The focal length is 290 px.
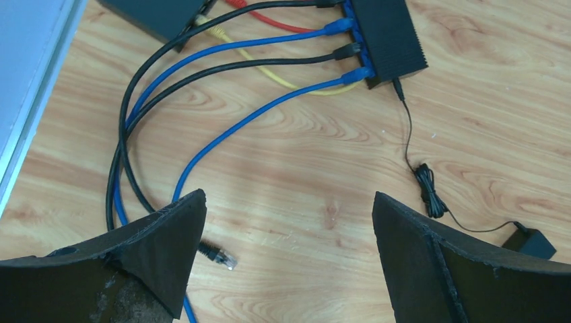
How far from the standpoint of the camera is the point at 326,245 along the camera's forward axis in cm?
32.1

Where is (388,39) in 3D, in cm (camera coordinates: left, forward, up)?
(-10.9, 32.2, 13.9)

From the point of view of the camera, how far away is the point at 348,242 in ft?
1.065

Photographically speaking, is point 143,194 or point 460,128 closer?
point 143,194

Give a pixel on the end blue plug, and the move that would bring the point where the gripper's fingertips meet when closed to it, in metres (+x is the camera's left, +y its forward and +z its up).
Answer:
[356,75], offset (-0.074, 0.171, 0.115)

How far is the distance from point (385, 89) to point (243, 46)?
0.173 m

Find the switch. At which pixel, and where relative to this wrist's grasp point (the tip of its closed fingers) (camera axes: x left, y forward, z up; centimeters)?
(388, 37), offset (-11.0, 17.2, 15.8)

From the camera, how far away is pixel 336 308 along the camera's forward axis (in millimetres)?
315

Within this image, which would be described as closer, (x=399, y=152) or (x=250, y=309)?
(x=250, y=309)

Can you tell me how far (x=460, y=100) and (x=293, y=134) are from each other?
21.8 centimetres

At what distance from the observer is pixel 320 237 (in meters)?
0.321

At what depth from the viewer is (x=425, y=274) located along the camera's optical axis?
0.092 meters

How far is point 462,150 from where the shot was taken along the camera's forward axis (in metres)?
0.354

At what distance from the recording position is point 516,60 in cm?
37.8

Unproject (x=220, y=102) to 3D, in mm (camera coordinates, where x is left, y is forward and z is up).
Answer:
(78, 323, 68)

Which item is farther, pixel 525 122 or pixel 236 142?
pixel 525 122

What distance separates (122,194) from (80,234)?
0.182 ft

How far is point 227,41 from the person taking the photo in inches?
12.49

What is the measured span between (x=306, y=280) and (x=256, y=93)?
0.704 feet
